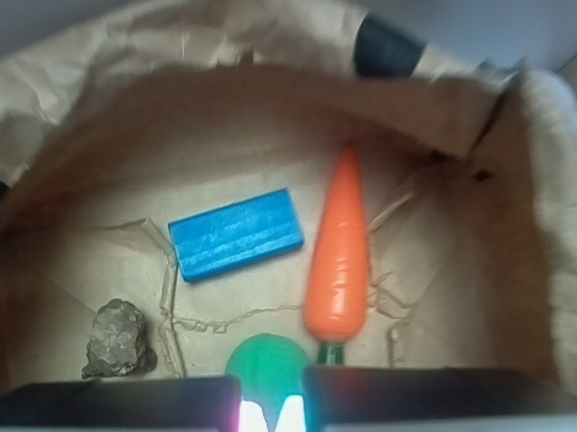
<question>For a 0.013 m opening, is the blue block narrow enough?
(1) No (2) Yes</question>
<answer>1</answer>
<question>how long is the blue block
(1) 0.06 m (2) 0.03 m</question>
<answer>1</answer>
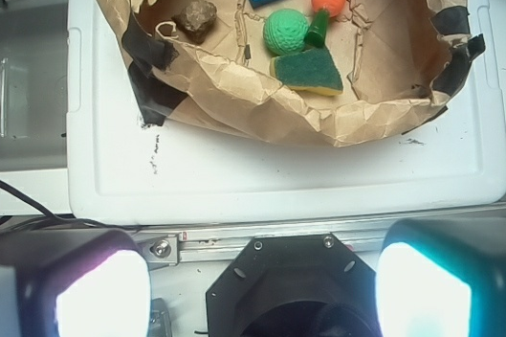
<question>For a 0.02 m opening, is the green ball narrow enough?
(1) Yes (2) No</question>
<answer>2</answer>
